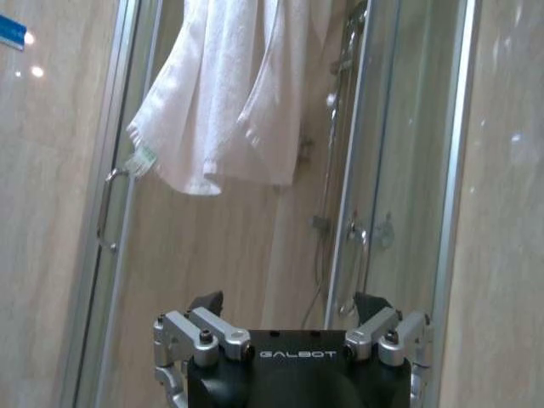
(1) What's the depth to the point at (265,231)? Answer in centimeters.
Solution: 150.0 centimetres
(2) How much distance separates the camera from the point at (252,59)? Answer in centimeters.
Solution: 46.9 centimetres
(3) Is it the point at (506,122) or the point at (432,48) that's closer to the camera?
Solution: The point at (506,122)
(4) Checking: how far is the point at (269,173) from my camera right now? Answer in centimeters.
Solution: 49.3 centimetres
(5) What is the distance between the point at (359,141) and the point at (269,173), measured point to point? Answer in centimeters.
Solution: 23.6 centimetres
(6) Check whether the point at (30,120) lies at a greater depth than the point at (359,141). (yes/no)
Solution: Yes
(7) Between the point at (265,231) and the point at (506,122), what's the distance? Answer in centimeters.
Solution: 105.1 centimetres
